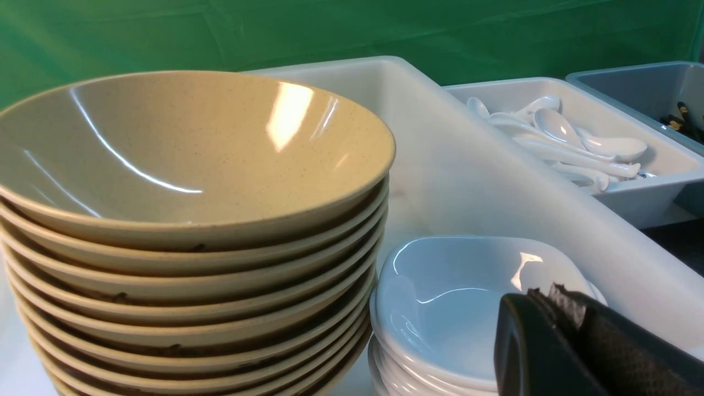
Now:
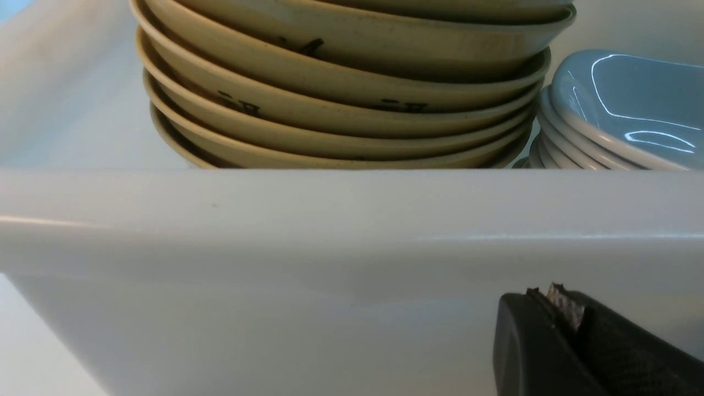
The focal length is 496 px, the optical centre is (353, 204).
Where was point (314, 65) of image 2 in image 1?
[172, 363]
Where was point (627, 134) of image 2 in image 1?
[438, 315]
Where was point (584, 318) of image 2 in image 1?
on the gripper
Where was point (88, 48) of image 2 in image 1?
out of view
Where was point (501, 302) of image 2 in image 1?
on the gripper
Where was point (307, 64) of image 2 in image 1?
[166, 363]
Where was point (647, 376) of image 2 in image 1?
on the gripper
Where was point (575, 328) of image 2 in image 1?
on the gripper
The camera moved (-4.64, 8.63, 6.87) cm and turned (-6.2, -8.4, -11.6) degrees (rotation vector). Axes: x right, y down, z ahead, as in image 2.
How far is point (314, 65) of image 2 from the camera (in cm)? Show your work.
In image 1: (172, 363)
Lens distortion: small
Without the rotation = (172, 363) rotated by (6.2, 8.4, 11.6) degrees = (233, 271)
Disparity in y = 271 - 65 = 206 px
Pixels from centre = 271 - 204 = 67 px
Depth = (focal length × move down - pixels from centre × move ahead) / disparity = (496 × 8.63 - 67 × 6.87) / 206 = (4280.48 - 460.29) / 206 = 3820.19 / 206 = 18.5 cm
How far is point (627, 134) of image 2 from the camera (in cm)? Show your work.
In image 1: (438, 315)
Lens distortion: small
Without the rotation = (438, 315) rotated by (6.2, 8.4, 11.6) degrees = (493, 285)
Disparity in y = 285 - 134 = 151 px
Pixels from centre = 285 - 204 = 81 px
Depth = (focal length × move down - pixels from centre × move ahead) / disparity = (496 × 8.63 - 81 × 6.87) / 151 = (4280.48 - 556.47) / 151 = 3724.01 / 151 = 24.7 cm
